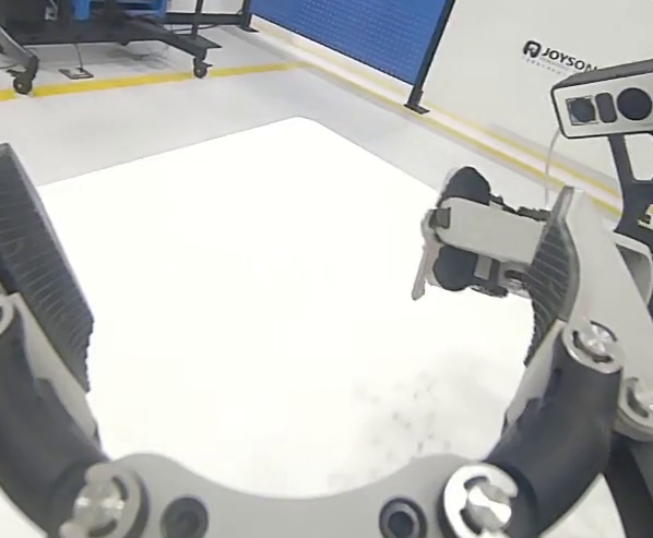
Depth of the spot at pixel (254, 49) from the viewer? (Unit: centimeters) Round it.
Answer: Close to 323 centimeters.
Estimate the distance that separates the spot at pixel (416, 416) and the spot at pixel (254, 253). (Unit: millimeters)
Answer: It's about 195 millimeters.
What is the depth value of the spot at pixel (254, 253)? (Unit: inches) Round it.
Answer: Maybe 19 inches.
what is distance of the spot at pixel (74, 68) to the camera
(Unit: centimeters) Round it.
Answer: Approximately 223 centimeters.
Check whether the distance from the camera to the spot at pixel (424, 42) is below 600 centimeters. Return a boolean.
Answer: true
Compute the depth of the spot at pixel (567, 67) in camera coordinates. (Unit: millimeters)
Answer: Looks like 2678 millimeters.
